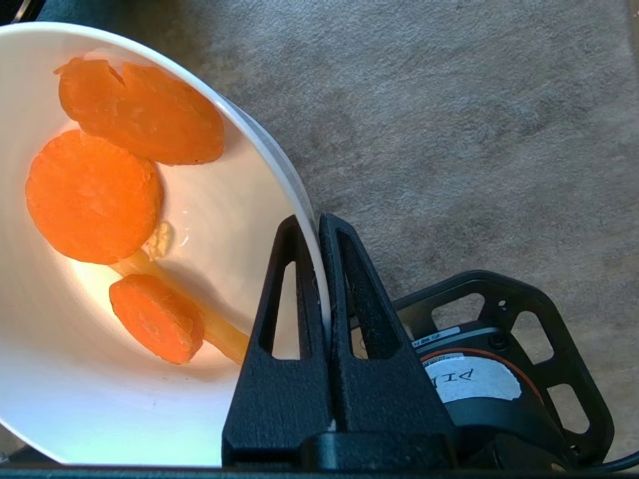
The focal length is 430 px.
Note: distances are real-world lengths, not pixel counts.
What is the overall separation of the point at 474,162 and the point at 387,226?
189 millimetres

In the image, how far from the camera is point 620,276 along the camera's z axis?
32.23 inches

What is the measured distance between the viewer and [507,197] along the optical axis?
31.33 inches

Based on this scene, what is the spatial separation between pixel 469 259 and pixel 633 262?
28.0 centimetres

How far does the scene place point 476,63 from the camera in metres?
0.74

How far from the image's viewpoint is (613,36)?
2.368 ft

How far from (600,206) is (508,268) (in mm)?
182

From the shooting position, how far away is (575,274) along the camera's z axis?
821 mm

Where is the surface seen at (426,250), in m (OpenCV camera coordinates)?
(0.200, 0.021, 0.833)

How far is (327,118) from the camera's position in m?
0.79

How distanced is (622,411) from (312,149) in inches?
31.22

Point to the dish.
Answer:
(6, 345)

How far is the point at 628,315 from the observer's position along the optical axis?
837 mm

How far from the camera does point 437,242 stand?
82.7 centimetres

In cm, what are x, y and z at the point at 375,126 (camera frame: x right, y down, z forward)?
(10.0, -20.3, 78.6)
